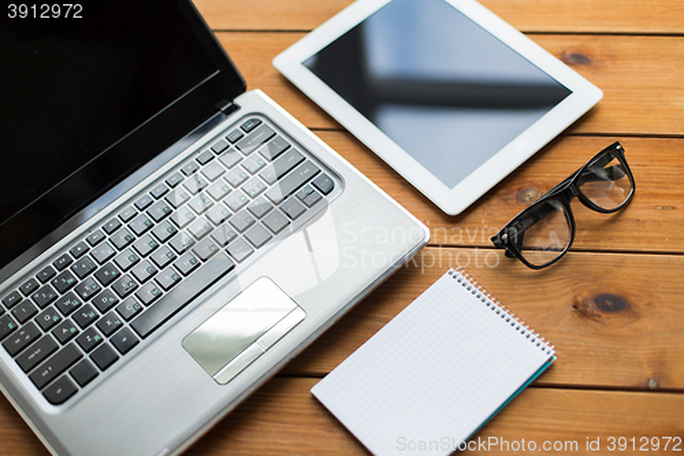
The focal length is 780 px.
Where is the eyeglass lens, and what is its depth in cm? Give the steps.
Pixel: (605, 182)
Endpoints: (593, 162), (620, 204)
Apparent span = √((620 - 593)² + (204 - 162)²) = 50 px
Physical span ≈ 4.4 cm
Depth = focal length · physical span / apparent span = 780 · 4.4 / 50 = 68.6 cm
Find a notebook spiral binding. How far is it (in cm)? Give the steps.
Pixel: (501, 310)
Endpoints: (452, 269), (554, 353)
Apparent span = √((554 - 452)² + (353 - 269)²) = 132 px
Physical span ≈ 10.9 cm
Depth = focal length · physical span / apparent span = 780 · 10.9 / 132 = 64.4 cm
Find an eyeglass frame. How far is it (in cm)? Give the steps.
Pixel: (565, 201)
Endpoints: (505, 252), (625, 159)
Apparent span = √((625 - 505)² + (252 - 159)²) = 152 px
Physical span ≈ 12.9 cm
Depth = focal length · physical span / apparent span = 780 · 12.9 / 152 = 66.2 cm
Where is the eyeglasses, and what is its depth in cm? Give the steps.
Pixel: (556, 211)
Endpoints: (508, 256), (625, 162)
Apparent span = √((625 - 508)² + (256 - 162)²) = 150 px
Physical span ≈ 12.8 cm
Depth = focal length · physical span / apparent span = 780 · 12.8 / 150 = 66.6 cm
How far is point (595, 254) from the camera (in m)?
0.66
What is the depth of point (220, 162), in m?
0.66
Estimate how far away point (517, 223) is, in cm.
65.5
